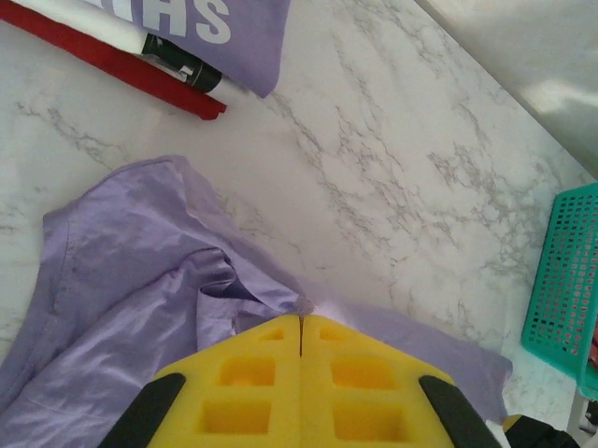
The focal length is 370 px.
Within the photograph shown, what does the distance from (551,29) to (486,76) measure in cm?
9.7

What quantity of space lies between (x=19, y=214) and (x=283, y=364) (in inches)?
11.49

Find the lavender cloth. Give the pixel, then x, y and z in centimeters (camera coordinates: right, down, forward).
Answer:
[122,280], at (-14.7, 4.9, 30.6)

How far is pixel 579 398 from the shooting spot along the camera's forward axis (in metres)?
0.713

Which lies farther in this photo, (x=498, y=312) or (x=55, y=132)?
(x=498, y=312)

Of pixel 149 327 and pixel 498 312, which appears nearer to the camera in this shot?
pixel 149 327

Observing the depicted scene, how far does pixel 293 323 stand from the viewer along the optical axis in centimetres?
8.6

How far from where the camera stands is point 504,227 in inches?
22.35

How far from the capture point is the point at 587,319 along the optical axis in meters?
0.510

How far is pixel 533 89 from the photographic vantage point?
0.551m

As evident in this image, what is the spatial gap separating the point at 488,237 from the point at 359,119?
28.8 centimetres

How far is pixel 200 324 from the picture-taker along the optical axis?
330mm

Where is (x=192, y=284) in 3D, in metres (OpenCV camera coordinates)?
(-0.096, 0.056, 0.332)

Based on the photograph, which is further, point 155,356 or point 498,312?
point 498,312

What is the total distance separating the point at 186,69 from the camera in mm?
277

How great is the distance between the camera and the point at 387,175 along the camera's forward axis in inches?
17.59

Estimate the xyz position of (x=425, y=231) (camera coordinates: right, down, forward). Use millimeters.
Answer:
(169, 13, 484)

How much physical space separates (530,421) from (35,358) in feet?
1.852
